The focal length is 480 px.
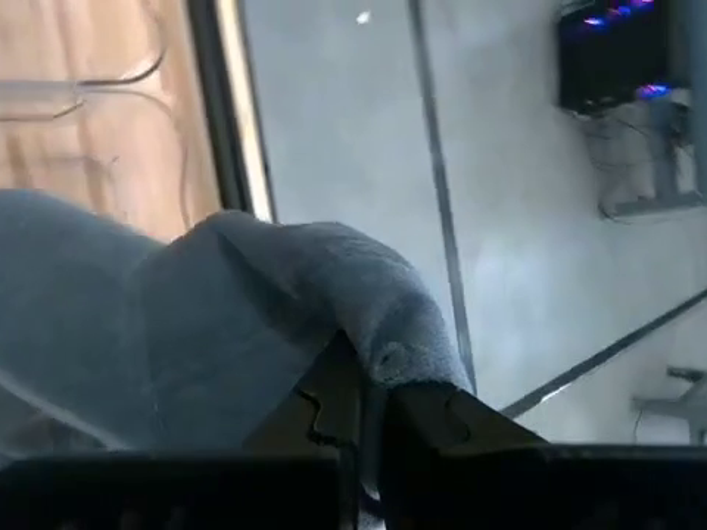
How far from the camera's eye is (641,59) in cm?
227.3

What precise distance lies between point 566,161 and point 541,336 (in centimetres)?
91.7

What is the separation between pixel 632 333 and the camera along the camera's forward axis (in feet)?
9.561

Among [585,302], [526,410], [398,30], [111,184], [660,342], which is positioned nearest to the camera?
[111,184]

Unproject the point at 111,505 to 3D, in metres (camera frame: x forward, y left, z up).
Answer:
(0.034, 0.018, -0.018)

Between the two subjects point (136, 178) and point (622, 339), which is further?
point (622, 339)

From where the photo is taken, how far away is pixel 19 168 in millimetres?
295

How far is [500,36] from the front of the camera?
7.260 feet

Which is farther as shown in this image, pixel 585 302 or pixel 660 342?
pixel 660 342

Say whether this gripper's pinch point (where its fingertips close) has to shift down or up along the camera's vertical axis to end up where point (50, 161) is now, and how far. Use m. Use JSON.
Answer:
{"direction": "up", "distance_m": 0.089}

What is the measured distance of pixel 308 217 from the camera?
4.847ft

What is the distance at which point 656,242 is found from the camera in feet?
10.262

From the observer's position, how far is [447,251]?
1.887 metres

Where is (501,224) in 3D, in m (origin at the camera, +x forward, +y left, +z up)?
(2.123, -0.640, 0.176)

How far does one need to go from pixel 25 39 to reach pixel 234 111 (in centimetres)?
14.8

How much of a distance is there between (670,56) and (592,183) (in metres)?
0.683

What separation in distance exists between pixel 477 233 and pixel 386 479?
6.576ft

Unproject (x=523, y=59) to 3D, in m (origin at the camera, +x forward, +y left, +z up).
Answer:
(2.322, -0.806, 0.981)

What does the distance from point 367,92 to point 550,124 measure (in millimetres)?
1204

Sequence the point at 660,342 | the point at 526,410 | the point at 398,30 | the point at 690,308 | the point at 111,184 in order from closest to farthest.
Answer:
the point at 111,184
the point at 398,30
the point at 526,410
the point at 660,342
the point at 690,308

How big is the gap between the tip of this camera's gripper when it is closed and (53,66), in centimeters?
32.8

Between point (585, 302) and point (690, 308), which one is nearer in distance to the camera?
point (585, 302)

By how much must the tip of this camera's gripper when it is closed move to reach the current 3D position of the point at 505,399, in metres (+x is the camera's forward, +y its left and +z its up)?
(1.965, -0.642, -0.556)

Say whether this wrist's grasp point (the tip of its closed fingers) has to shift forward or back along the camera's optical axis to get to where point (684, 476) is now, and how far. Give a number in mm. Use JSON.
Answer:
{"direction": "back", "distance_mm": 72}

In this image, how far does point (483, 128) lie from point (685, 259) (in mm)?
2247

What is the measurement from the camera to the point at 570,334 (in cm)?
244.6

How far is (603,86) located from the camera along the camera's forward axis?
237.1cm
